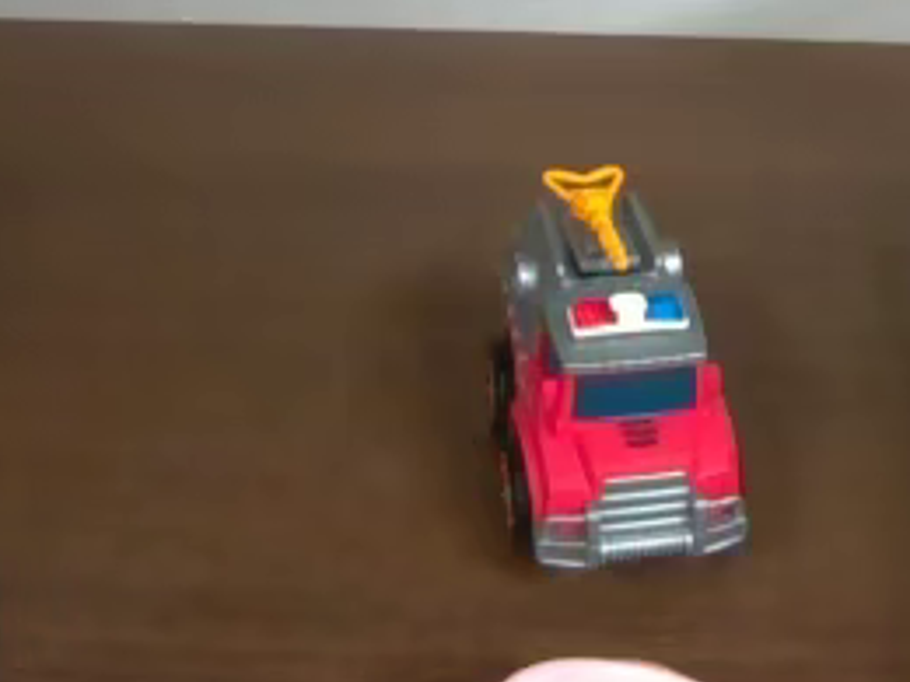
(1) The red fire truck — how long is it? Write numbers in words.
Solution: Eleven centimetres.
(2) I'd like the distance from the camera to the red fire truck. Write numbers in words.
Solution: Thirty centimetres.
